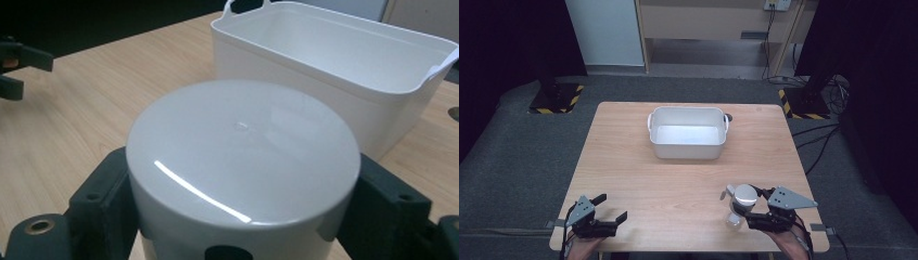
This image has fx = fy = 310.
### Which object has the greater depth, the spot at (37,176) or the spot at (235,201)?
The spot at (37,176)

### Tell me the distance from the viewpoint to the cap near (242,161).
0.070 m

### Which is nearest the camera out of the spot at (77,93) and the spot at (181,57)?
The spot at (77,93)

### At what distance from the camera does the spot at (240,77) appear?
0.389 m

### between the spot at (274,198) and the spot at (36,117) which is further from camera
The spot at (36,117)

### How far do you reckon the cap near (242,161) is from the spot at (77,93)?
0.436 m

